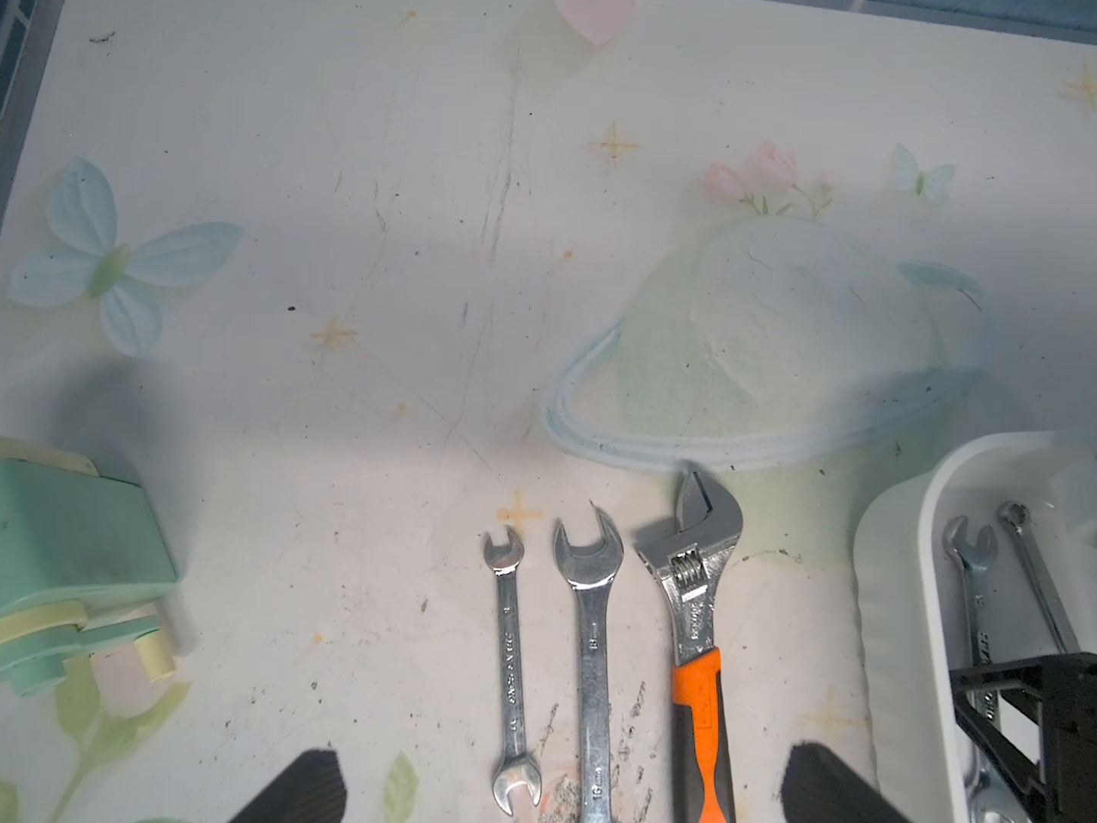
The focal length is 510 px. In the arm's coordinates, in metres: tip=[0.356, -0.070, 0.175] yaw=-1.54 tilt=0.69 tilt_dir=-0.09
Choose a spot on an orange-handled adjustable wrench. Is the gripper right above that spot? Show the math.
Orange-handled adjustable wrench: at (695, 646)
Going straight down, the gripper lands at: (531, 643)
Offset right in the picture ≈ 0.080 m
Offset up in the picture ≈ -0.001 m
Picture right, in the arm's axes = (cos(yaw), sin(yaw)) = (cos(-1.54), sin(-1.54)) = (0.031, -1.000)
Picture up, in the arm's axes = (-sin(yaw), cos(yaw)) = (1.000, 0.031)
Move = offset right × picture right + offset up × picture up = 0.080 × (0.031, -1.000) + (-0.001) × (1.000, 0.031) = (0.001, -0.080) m
New position = tip + move = (0.356, -0.070) + (0.001, -0.080) = (0.357, -0.150) m
Length of the move = √(0.001² + (-0.080)²) = 0.080 m
Lined up (within 0.02 m)? 0.080 ≥ 0.02, so no
